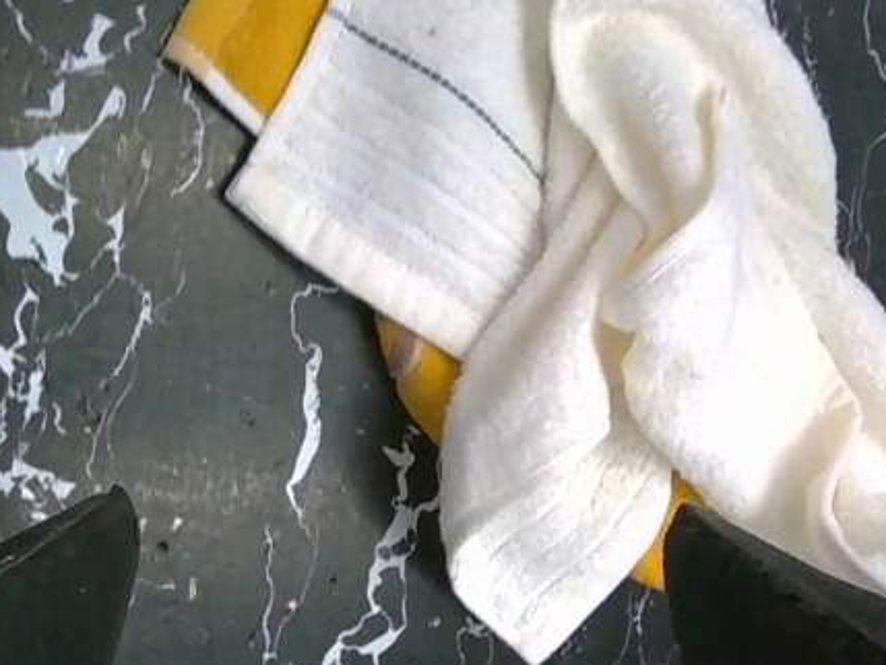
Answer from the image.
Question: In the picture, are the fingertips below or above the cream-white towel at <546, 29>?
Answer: below

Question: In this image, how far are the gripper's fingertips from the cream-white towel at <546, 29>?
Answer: about 202 millimetres

